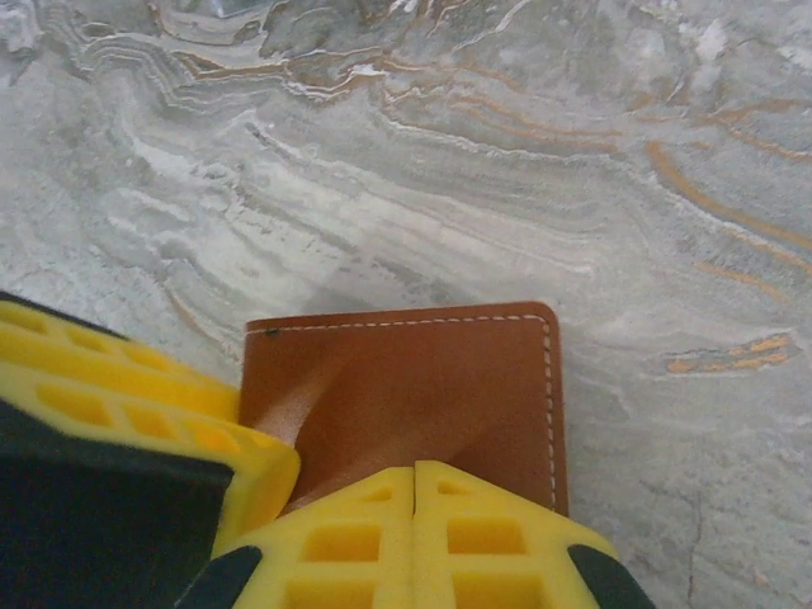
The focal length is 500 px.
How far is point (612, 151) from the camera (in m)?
0.115
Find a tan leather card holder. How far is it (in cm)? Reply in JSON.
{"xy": [371, 392], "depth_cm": 10.5}
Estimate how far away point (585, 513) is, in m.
0.104
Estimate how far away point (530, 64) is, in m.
0.124
